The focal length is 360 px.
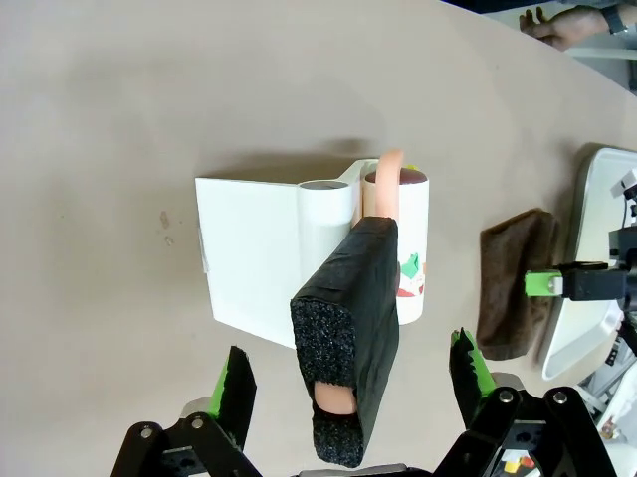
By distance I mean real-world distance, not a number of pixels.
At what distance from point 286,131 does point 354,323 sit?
0.538ft

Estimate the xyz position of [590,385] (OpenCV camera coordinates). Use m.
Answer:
(1.668, 0.806, 1.734)

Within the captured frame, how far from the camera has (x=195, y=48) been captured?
0.186m

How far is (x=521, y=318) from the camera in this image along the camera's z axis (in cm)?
36.2

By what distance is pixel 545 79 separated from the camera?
0.996 feet

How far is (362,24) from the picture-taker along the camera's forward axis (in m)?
0.219

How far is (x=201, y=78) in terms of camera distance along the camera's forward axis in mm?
195

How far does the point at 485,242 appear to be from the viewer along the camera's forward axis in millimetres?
334

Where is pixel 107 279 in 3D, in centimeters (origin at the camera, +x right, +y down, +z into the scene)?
(-14.7, 1.5, 21.3)

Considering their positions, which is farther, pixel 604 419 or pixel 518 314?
pixel 604 419

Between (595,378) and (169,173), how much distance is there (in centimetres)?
242.2

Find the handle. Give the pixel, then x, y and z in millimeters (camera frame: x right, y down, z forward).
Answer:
(334, 398), at (3, 47, 113)

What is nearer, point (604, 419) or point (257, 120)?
point (257, 120)

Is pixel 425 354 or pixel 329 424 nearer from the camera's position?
pixel 329 424

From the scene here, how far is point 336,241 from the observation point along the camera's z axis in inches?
6.44

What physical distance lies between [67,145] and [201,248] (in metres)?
0.114

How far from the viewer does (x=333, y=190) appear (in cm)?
15.4

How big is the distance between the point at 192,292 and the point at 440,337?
0.251 meters
